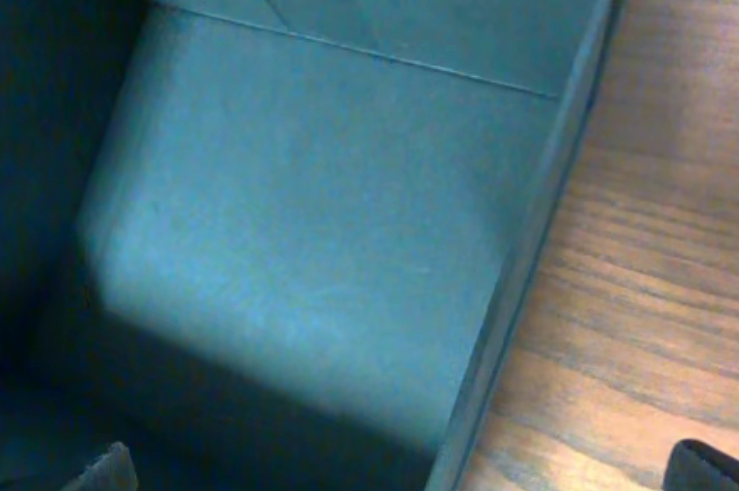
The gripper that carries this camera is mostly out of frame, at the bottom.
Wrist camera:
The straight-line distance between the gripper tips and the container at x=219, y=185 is 17 centimetres.
